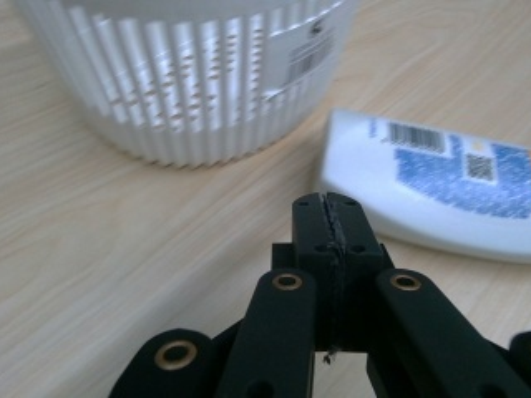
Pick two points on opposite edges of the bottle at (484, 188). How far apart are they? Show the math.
Real size ≈ 5.1 cm
Edges: (472, 253), (494, 143)
Apparent size = √((494 − 472)² + (253 − 143)²) = 112 px
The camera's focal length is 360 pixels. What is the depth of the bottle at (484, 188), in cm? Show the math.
Distance from the camera = focal length × real size / apparent size = 360 × 5.1 / 112 = 16.4 cm
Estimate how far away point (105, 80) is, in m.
0.133
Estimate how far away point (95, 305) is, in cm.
14.3
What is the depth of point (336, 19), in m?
0.148
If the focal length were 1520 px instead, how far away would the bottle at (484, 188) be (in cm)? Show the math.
Distance from the camera = focal length × real size / apparent size = 1520 × 5.1 / 112 = 69.2 cm
